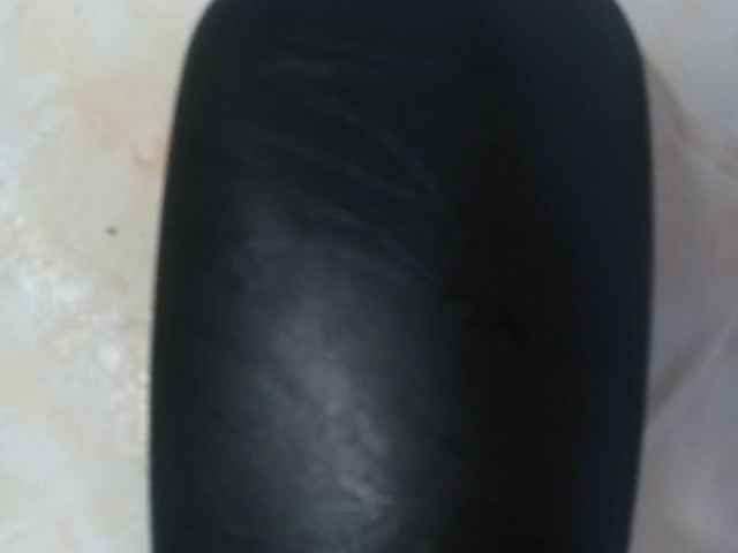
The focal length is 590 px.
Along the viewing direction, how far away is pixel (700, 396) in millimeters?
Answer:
Approximately 97mm.
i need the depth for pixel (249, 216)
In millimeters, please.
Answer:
Approximately 68mm.
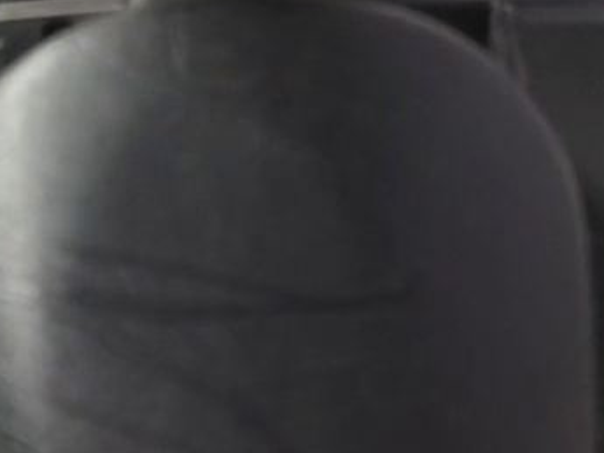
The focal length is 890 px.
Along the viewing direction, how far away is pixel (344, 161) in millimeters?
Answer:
Approximately 74mm.
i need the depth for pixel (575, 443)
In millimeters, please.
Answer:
Approximately 77mm.
